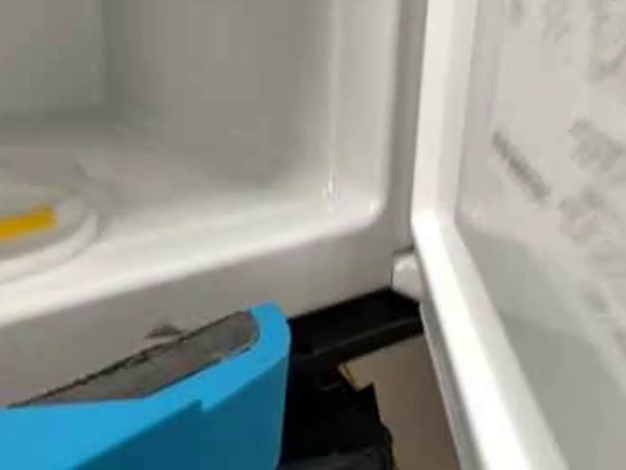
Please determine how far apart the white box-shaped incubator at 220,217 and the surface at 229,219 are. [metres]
0.005

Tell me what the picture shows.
A blue gripper finger with a worn grey pad is in front of an open white appliance, which has a pale rounded item with a yellow strip on it inside and blurry printed text on its door.

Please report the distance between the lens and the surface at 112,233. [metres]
0.317

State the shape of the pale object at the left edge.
The part of it in view is rounded, like a disc or shallow dish.

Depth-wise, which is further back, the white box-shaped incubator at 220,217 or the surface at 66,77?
surface at 66,77

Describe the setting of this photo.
The view is into the white, smooth-walled interior of a box-like appliance with its door open.

